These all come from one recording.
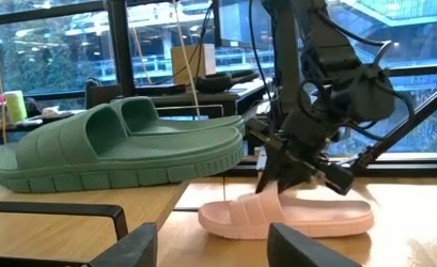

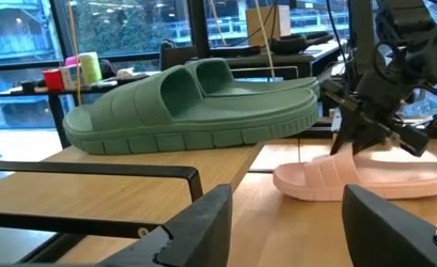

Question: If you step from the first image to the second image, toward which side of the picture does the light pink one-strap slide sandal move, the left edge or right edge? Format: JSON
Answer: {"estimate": "right edge"}

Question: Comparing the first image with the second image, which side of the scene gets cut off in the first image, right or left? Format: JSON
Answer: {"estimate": "left"}

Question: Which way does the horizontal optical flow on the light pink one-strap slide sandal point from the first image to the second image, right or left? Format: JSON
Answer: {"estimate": "right"}

